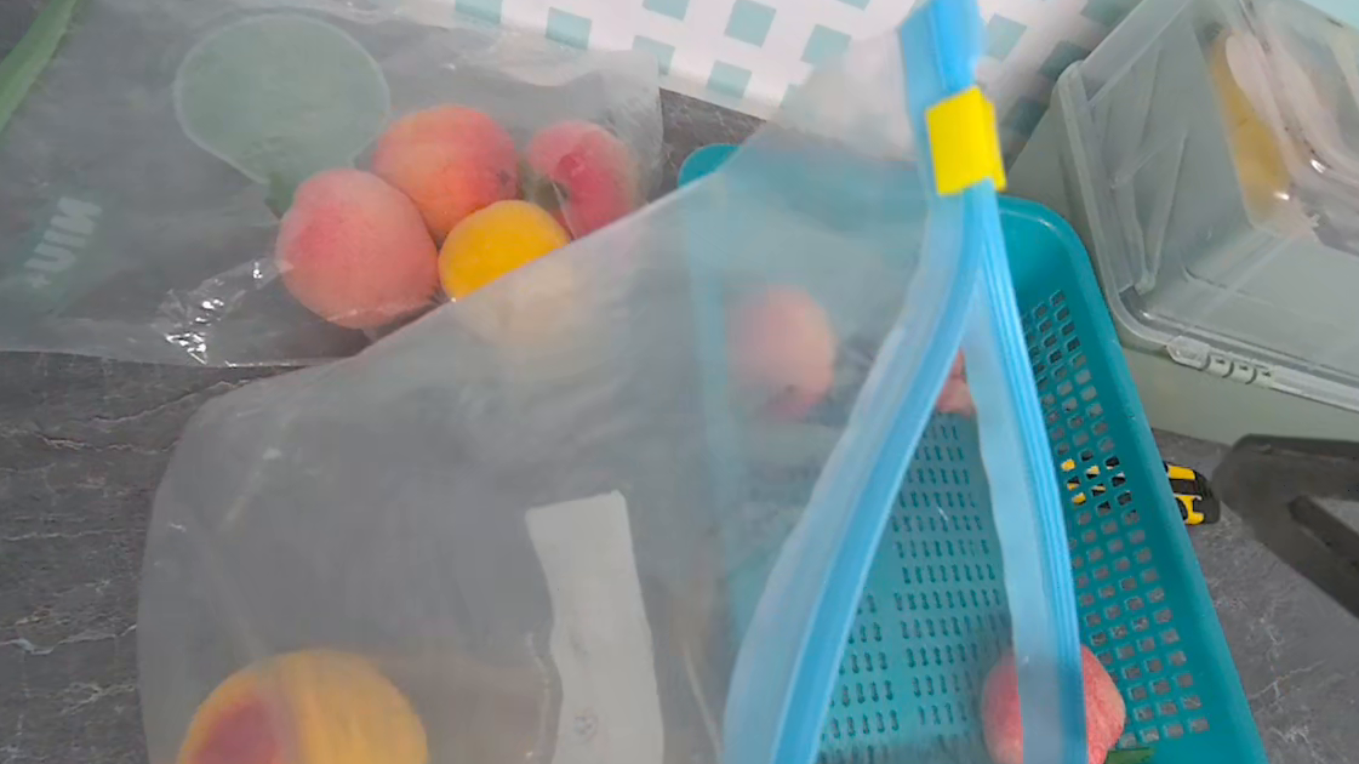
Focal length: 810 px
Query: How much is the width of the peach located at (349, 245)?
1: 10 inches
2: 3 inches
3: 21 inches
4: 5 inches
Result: 2
